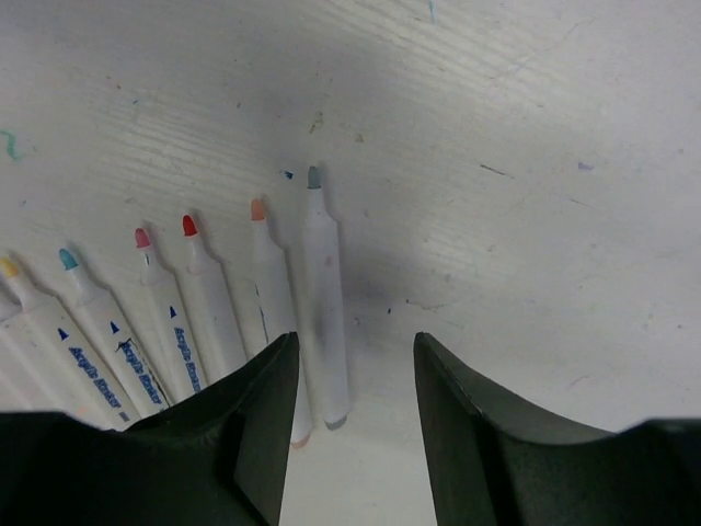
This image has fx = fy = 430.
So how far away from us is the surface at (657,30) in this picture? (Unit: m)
About 0.134m.
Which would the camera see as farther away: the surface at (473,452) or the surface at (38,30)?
The surface at (38,30).
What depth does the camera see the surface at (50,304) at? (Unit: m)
About 0.166m.
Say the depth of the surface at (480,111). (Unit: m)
About 0.143m.
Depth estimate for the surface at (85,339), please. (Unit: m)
About 0.174m.
